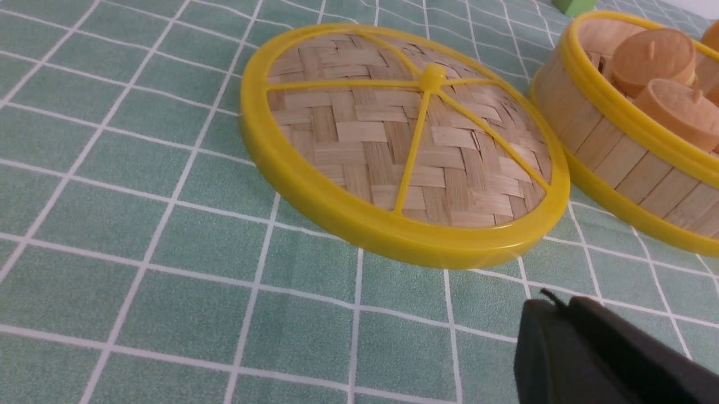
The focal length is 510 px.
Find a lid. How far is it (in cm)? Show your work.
Position in the image: (404, 140)
Endpoints: (242, 82), (564, 211)
Apparent span = sqrt((564 - 242)**2 + (211 - 82)**2) = 347 px
Physical span ~ 20.9 cm
Distance from the camera = focal length * physical span / apparent span = 510 * 20.9 / 347 = 30.7 cm
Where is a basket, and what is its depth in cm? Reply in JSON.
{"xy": [629, 134], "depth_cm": 32.3}
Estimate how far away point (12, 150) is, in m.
0.240
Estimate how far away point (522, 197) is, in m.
0.300
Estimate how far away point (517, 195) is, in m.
0.298
